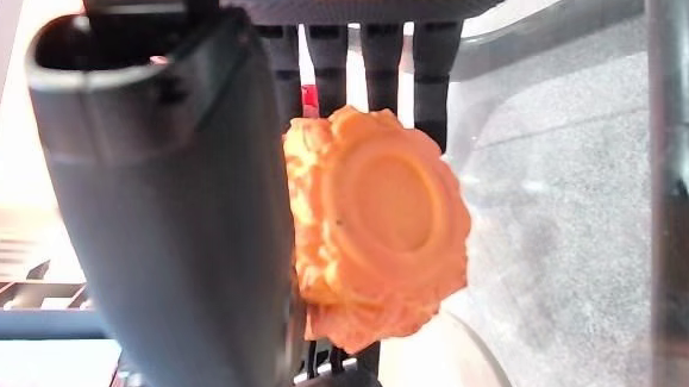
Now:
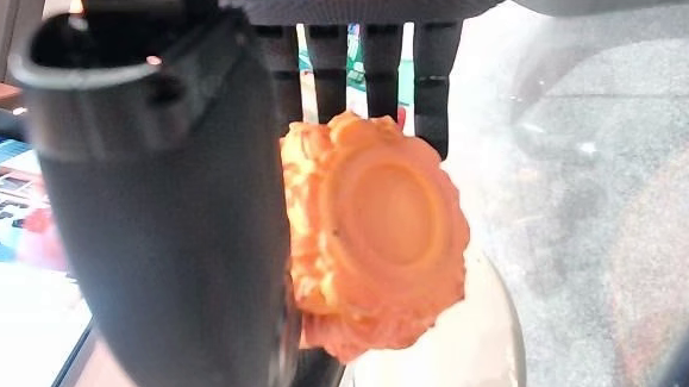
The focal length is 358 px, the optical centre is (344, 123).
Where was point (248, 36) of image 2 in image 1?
on the gripper
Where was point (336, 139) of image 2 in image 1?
moved
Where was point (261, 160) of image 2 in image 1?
on the gripper
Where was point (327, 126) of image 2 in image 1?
moved
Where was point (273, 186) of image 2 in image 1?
on the gripper
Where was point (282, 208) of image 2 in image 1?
on the gripper
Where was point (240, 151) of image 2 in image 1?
on the gripper
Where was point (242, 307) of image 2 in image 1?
on the gripper
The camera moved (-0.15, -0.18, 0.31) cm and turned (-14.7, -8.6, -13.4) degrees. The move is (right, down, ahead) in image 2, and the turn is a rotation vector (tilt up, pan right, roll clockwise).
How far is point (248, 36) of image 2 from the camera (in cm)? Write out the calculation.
In image 1: it moves with the camera, so can't triangulate
Depth ~ 5.6 cm
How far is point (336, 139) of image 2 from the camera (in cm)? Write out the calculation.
In image 1: it moved, so can't triangulate
Depth ~ 12.4 cm
